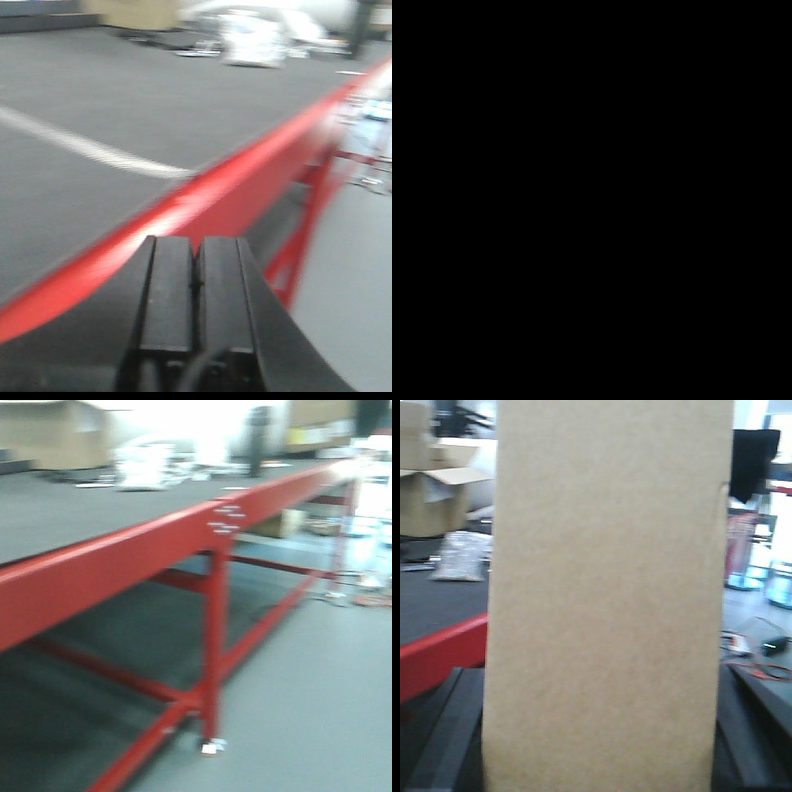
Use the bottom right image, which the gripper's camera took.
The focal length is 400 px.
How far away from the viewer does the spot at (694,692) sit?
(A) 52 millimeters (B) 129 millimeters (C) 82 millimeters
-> C
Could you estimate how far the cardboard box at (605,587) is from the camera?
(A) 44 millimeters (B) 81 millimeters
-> B
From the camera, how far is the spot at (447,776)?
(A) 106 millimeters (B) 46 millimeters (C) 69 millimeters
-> C
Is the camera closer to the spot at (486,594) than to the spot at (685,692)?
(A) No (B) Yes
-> A
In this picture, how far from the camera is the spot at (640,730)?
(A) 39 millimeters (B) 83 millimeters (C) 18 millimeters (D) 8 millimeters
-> B
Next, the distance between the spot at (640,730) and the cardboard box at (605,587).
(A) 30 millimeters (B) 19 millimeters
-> A
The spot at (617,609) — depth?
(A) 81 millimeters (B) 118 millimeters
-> A
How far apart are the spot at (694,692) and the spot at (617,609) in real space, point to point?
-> 23 millimeters
